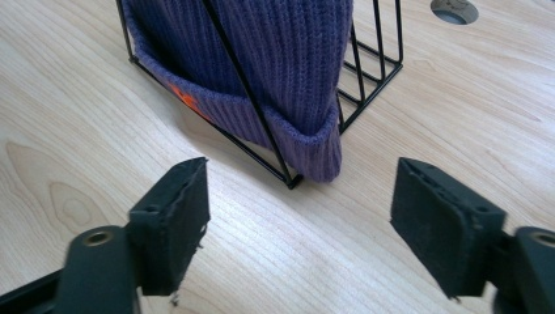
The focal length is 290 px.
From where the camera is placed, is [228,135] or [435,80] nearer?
[228,135]

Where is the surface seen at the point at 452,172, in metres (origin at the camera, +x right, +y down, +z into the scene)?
(0.129, 0.011, 0.208)

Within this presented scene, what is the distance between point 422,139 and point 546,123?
0.107m

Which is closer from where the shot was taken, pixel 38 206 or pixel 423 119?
pixel 38 206

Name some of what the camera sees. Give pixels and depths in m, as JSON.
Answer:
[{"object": "table", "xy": [92, 131], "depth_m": 0.223}]

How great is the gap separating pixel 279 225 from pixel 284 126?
0.239 ft

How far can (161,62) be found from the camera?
0.664 feet

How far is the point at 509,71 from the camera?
10.16 inches

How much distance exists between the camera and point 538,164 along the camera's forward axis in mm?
212

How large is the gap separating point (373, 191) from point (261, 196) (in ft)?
0.260

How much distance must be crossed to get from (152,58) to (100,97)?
7.9 cm

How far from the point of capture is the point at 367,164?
0.211m

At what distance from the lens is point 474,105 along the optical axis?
0.782 feet

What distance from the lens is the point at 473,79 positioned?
0.253m

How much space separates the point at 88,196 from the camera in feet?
0.645

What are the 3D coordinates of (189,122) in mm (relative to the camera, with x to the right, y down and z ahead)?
(-70, -27, 228)

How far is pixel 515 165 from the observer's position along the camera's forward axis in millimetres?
212

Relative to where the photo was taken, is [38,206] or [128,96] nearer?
[38,206]
